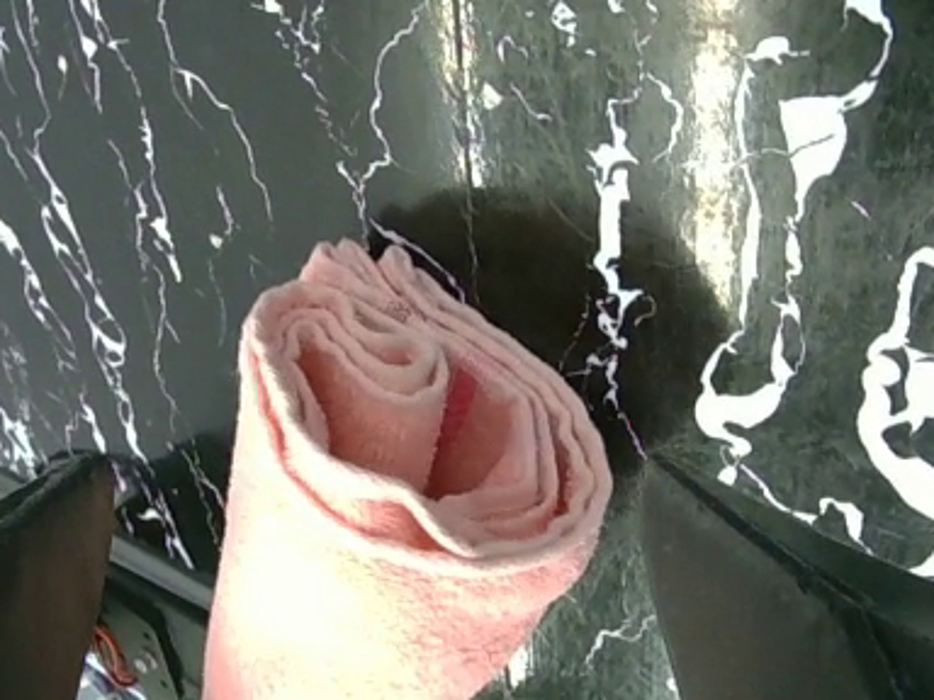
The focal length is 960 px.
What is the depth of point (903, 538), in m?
0.23
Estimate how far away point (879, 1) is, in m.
0.18
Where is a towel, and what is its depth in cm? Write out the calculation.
Location: (419, 487)
Endpoints: (228, 517), (587, 563)
Apparent span = √((587 - 228)² + (563 - 517)²) = 362 px
Real span ≈ 9.2 cm
Distance = focal length · real span / apparent span = 960 · 9.2 / 362 = 24.4 cm
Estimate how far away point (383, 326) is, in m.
0.24
